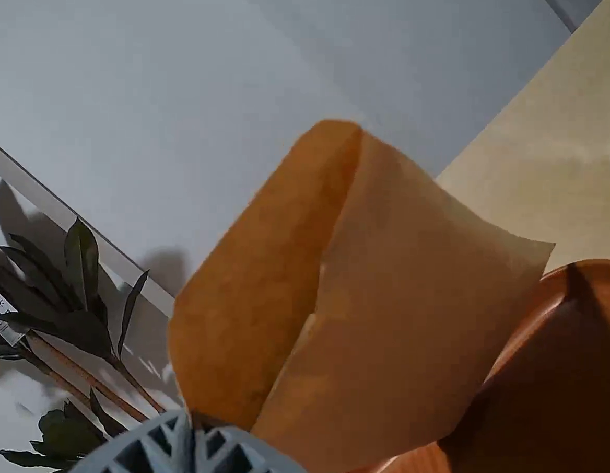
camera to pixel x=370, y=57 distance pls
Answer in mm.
1362 millimeters
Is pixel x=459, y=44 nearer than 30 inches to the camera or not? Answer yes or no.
no
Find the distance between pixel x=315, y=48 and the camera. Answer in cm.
140.3 centimeters
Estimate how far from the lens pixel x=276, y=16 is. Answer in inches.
54.7 inches
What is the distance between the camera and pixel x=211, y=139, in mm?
1472 millimeters
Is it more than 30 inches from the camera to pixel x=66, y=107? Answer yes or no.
yes
